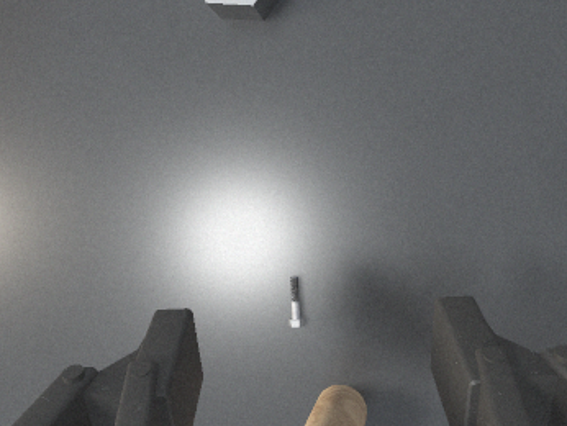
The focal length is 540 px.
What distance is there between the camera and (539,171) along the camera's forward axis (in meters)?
0.229

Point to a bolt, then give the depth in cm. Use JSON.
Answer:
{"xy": [295, 305], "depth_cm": 24.8}

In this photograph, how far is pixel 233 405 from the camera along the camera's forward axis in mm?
260

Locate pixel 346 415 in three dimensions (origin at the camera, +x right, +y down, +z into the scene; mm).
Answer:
(26, 81, 215)

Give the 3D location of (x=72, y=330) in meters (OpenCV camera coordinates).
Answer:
(-0.109, 0.061, 0.280)

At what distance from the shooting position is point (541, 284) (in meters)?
0.229

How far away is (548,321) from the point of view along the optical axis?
0.228 meters

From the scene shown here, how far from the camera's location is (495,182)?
9.17 inches

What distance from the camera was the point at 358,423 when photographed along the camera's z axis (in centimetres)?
21.8

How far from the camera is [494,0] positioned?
0.764ft

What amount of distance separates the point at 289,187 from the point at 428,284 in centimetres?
7.8

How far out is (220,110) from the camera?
26.2 centimetres
